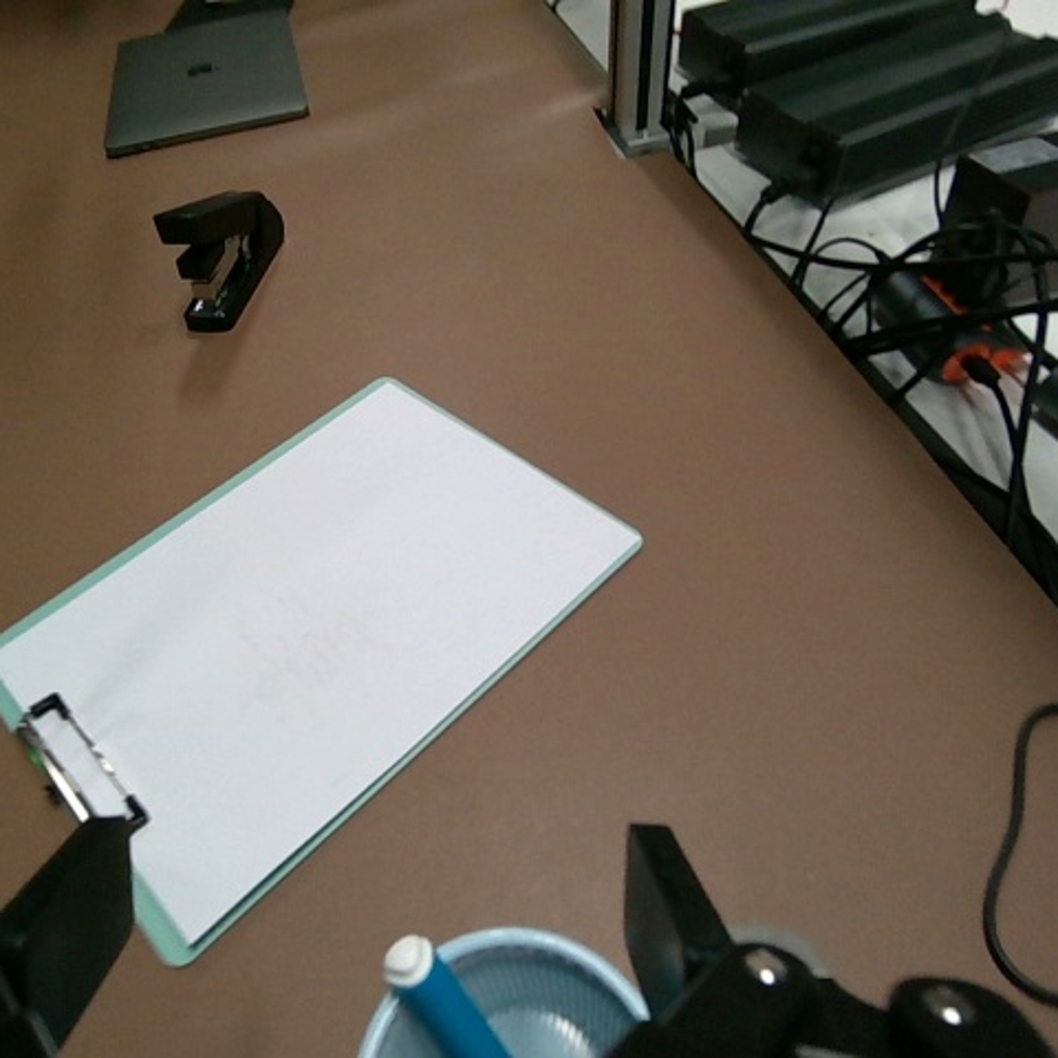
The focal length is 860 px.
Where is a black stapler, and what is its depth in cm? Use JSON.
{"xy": [232, 230], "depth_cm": 63.8}
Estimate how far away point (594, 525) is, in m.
0.478
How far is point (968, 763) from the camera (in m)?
0.369
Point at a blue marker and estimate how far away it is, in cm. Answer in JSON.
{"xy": [424, 981], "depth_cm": 23.3}
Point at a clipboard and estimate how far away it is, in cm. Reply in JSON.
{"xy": [243, 673], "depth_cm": 43.8}
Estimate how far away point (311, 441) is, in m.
0.549
